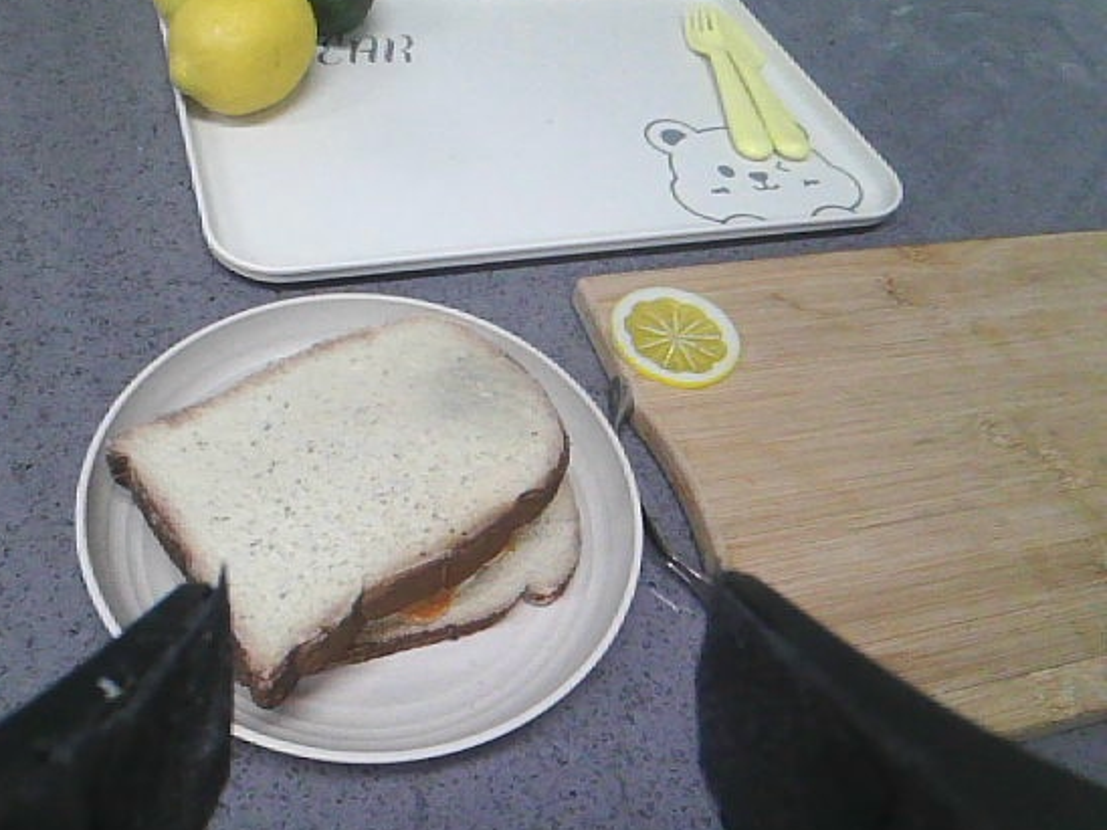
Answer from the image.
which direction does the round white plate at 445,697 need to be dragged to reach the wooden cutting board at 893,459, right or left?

Right

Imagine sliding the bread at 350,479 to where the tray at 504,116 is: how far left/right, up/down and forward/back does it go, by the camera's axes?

Right: 61 millimeters, up: 190 millimeters and forward: 236 millimeters

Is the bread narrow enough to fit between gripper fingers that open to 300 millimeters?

Yes

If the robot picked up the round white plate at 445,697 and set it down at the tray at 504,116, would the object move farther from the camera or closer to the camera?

Farther

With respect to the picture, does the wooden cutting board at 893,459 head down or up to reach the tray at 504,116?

Up

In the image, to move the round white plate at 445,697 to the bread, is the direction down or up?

Up

